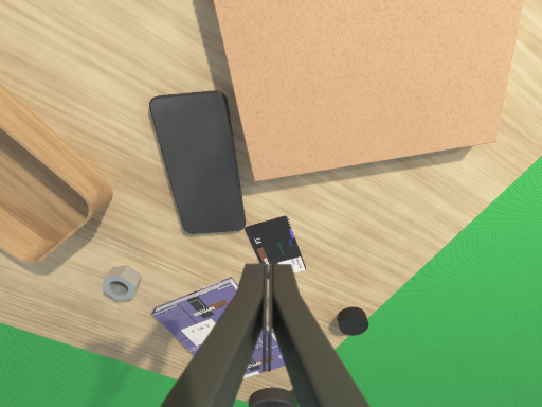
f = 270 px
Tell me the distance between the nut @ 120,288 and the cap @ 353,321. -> approx 317 mm
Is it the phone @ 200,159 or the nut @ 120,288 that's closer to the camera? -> The phone, it seems.
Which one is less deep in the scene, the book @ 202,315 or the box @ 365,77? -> I'd say the box.
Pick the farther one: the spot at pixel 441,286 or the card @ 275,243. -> The spot at pixel 441,286 is the farther one.
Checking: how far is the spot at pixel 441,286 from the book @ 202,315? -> 1349 mm or so.
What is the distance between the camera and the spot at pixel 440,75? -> Looks like 229 mm.
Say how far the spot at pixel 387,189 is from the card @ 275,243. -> I get 143 mm.
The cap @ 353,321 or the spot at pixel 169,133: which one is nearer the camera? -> It's the spot at pixel 169,133.
